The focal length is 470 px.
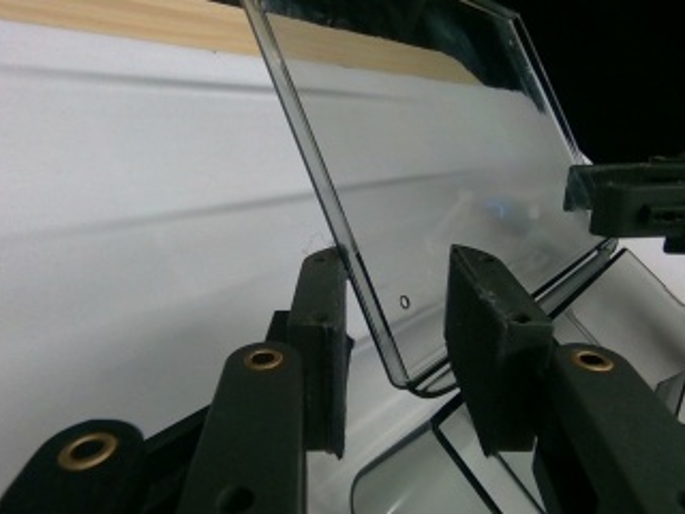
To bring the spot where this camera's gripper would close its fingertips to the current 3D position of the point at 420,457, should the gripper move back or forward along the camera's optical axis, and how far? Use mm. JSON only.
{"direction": "forward", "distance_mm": 25}

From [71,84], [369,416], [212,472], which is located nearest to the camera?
[212,472]

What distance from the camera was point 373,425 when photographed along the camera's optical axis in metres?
0.14

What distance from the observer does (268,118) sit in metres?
0.22

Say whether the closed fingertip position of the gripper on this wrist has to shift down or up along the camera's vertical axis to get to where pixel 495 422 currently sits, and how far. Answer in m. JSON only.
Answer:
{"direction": "down", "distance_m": 0.021}

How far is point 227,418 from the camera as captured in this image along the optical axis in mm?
58

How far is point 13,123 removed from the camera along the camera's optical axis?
5.76 inches

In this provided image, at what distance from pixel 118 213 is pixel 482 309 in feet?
0.38

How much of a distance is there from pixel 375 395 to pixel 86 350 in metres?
0.08

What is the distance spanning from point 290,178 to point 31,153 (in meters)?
0.09

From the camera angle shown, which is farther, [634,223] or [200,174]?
[634,223]

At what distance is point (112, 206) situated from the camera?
14.4cm

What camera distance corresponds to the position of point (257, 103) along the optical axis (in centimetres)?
22.4

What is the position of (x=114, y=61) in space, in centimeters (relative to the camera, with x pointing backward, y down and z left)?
(-19.1, -7.9, 9.2)

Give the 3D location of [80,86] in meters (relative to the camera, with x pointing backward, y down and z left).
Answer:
(-0.171, -0.062, 0.095)

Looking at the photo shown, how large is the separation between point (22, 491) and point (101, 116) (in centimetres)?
14.8

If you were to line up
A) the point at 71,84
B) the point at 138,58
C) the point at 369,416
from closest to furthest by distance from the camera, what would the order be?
the point at 369,416
the point at 71,84
the point at 138,58

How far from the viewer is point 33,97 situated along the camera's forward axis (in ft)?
0.51

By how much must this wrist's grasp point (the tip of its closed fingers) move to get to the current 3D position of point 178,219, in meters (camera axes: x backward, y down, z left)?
(-0.041, -0.020, 0.067)

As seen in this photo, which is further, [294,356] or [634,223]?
[634,223]

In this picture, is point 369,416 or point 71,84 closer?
point 369,416

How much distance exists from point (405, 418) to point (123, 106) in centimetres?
15.1

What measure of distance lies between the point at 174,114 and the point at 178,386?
11.6cm

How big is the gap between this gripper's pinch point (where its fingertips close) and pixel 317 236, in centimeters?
7.5

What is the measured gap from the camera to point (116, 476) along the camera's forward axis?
0.169 ft

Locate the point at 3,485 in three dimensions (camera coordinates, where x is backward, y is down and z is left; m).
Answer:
(-0.091, 0.044, 0.065)

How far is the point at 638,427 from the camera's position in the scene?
0.06 m
